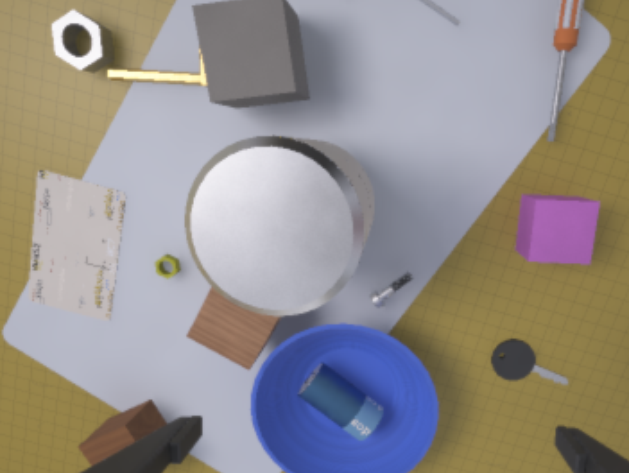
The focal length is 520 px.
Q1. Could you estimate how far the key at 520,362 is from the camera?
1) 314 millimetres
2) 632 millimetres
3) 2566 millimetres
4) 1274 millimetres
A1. 1

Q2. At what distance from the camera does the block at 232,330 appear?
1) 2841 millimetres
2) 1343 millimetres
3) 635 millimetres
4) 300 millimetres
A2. 4

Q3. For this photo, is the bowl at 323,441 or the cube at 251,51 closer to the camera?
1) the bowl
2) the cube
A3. 2

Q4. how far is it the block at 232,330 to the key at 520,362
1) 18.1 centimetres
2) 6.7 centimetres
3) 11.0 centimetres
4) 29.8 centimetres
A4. 1

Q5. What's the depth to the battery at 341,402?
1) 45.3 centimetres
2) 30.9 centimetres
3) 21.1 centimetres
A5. 2

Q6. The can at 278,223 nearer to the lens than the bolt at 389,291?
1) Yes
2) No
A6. 1

